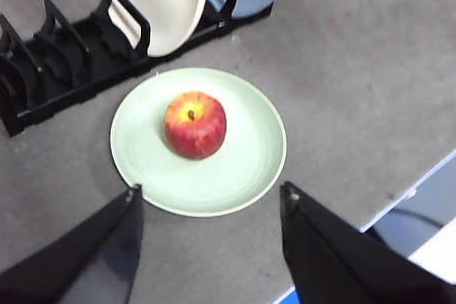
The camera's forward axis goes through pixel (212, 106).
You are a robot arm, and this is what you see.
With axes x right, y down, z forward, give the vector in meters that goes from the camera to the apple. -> (-0.020, 0.019, 0.481)
